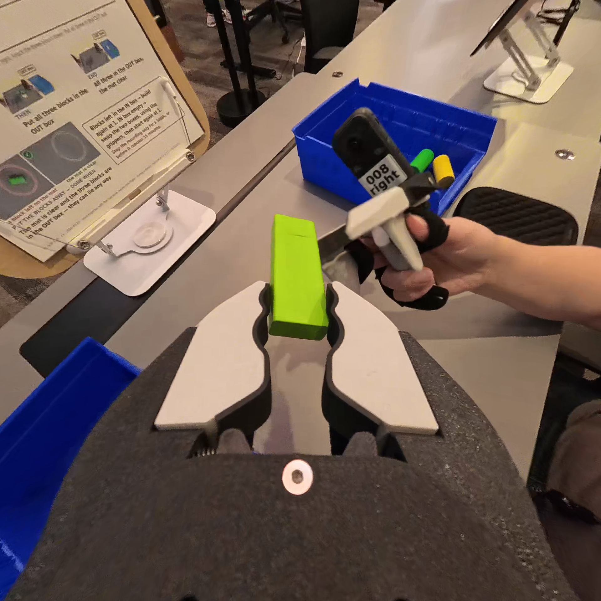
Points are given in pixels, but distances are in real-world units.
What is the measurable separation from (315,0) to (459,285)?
4.480 ft

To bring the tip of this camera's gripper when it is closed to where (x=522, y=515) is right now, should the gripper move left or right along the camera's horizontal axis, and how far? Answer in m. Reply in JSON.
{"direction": "right", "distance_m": 0.043}

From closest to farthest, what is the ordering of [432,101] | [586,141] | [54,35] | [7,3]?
1. [7,3]
2. [54,35]
3. [432,101]
4. [586,141]

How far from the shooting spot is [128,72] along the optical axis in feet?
1.017

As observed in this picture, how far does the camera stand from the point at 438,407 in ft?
0.221

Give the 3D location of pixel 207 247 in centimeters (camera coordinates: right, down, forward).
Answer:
(-17.5, -10.0, 47.4)

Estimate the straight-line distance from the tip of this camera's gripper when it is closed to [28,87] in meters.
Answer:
0.362

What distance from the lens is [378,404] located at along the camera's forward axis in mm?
68

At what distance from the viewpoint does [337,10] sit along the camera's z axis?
3.581 feet

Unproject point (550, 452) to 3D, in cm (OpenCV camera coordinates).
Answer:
(38.7, 23.5, 39.0)

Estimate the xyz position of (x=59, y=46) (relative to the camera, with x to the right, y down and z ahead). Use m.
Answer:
(-0.252, -0.265, 0.263)

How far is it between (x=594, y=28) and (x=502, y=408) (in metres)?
1.292

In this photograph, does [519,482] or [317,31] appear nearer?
[519,482]

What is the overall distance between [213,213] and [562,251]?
53.5 cm

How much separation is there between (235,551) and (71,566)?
0.025 meters

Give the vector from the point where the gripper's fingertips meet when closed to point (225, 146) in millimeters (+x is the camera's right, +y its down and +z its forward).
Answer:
(-180, -365, 465)

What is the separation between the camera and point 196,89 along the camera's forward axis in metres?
2.148

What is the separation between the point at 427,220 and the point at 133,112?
15.07 inches

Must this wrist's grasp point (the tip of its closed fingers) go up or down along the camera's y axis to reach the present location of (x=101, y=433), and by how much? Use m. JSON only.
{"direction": "down", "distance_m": 0.039}

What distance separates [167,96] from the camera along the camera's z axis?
347mm

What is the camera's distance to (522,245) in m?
0.274

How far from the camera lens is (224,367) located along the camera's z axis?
7.7 centimetres

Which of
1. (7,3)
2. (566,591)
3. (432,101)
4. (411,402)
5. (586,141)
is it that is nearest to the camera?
(566,591)

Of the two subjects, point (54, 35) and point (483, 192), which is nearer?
point (54, 35)

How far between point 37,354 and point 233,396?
0.521 meters

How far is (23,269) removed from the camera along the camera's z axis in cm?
28.9

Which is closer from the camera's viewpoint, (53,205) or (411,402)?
(411,402)
